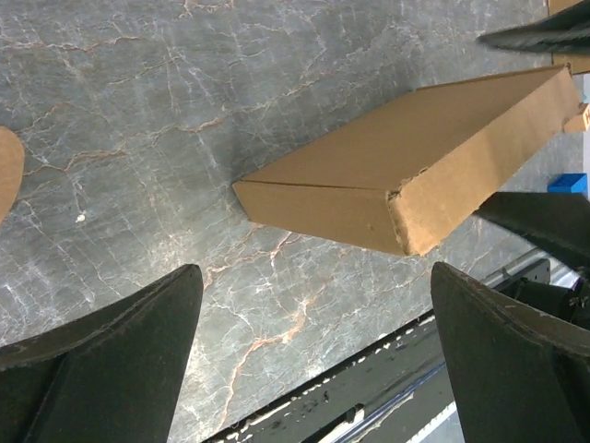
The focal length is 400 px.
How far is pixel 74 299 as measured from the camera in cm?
21.6

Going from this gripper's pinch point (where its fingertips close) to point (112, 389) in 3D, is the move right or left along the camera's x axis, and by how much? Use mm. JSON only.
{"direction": "left", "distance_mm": 46}

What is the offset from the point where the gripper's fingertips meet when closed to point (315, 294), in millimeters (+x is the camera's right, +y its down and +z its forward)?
(9, 38, 164)

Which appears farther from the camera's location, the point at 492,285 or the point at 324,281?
the point at 492,285

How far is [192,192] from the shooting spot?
0.249 m

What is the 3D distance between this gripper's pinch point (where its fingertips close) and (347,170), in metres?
0.075

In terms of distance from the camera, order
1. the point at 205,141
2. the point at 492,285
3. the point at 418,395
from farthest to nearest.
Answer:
the point at 492,285 > the point at 418,395 > the point at 205,141

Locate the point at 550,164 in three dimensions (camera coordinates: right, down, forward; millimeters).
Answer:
(371, -82, 552)

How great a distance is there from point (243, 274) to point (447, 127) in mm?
159

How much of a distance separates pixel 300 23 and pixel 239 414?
28.0 centimetres

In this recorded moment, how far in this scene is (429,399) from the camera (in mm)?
409

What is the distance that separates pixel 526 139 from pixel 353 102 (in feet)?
0.462

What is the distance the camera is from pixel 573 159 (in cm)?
60.5

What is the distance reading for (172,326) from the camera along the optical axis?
0.120 meters

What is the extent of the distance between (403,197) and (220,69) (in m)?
0.154

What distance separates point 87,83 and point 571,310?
0.514 meters

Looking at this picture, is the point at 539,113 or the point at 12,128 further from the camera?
the point at 539,113

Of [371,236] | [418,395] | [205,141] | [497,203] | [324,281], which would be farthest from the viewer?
[418,395]

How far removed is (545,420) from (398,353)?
324 mm

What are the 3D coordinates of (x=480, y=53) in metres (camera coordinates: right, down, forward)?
(0.204, -0.185, 0.424)

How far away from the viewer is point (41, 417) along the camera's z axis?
0.066m

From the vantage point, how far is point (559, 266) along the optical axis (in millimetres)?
594

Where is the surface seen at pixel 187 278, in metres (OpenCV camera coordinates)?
(-0.035, 0.019, 0.134)

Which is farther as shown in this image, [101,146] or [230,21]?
[230,21]

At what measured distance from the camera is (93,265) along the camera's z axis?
220mm

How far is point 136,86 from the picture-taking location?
0.226 m

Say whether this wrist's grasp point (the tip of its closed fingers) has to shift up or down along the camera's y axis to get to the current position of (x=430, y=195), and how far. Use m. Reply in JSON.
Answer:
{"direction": "up", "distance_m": 0.031}
